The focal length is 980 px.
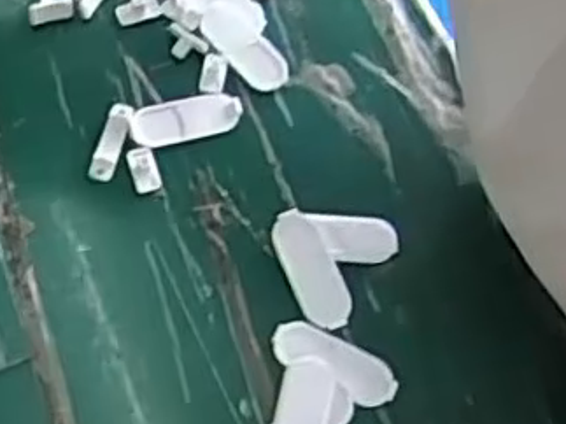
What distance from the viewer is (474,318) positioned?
0.421 meters

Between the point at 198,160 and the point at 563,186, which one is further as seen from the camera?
the point at 198,160

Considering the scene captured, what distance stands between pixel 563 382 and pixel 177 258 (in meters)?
0.163

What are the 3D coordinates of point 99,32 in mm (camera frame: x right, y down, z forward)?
(-86, -84, 449)

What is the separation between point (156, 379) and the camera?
1.272ft

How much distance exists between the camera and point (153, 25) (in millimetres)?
453

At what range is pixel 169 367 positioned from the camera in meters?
0.391

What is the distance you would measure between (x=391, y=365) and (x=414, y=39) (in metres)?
0.160

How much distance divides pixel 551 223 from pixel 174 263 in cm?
14.8

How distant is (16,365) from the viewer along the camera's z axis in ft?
1.244

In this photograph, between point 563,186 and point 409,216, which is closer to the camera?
point 563,186

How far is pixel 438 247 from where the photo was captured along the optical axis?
43.2 cm

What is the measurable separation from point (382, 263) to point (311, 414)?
72 millimetres

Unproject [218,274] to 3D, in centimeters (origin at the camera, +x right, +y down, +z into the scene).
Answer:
(-2.7, 2.6, 41.1)

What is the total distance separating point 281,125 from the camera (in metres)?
0.443

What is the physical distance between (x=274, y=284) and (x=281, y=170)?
0.053 meters

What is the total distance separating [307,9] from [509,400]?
0.199 meters

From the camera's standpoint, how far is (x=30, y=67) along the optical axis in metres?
0.437

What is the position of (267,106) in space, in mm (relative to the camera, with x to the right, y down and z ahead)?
(-7, -48, 445)

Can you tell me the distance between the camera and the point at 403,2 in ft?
1.574
